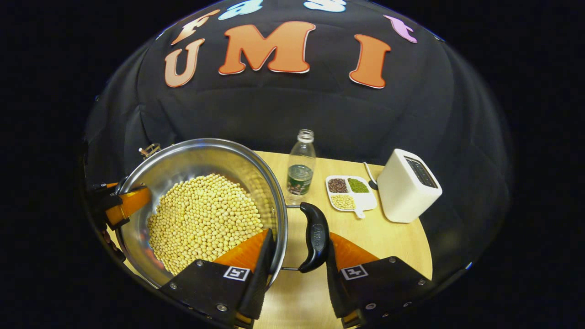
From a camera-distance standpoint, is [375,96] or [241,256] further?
[375,96]

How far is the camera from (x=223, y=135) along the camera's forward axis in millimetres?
612

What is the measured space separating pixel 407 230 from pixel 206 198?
1.646 ft

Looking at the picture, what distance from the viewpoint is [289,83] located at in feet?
1.50

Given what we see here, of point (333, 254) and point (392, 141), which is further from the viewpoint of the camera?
point (392, 141)

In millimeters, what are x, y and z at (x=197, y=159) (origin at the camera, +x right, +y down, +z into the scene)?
(-149, -15, 193)

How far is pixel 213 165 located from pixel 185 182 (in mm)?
63

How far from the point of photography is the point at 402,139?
545 millimetres

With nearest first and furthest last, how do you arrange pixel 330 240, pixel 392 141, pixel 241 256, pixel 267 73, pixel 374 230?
pixel 241 256 → pixel 330 240 → pixel 374 230 → pixel 267 73 → pixel 392 141

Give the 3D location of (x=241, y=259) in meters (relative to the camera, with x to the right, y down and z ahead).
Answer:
(-0.035, 0.071, 0.077)

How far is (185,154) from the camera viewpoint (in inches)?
7.05

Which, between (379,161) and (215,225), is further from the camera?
(379,161)

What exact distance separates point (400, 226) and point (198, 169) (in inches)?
20.22

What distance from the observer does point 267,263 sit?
0.274ft

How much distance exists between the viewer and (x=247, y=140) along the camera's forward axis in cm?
63.7

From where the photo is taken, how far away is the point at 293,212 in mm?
362

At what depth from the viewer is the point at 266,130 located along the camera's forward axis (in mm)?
598

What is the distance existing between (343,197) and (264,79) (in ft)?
1.76

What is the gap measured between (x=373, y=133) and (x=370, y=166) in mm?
166

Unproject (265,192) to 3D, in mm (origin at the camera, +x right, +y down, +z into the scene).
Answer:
(-30, 30, 155)

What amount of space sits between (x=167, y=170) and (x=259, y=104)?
17.93 inches

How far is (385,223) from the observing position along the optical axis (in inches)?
12.75

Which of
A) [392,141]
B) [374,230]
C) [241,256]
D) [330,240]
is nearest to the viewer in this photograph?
[241,256]
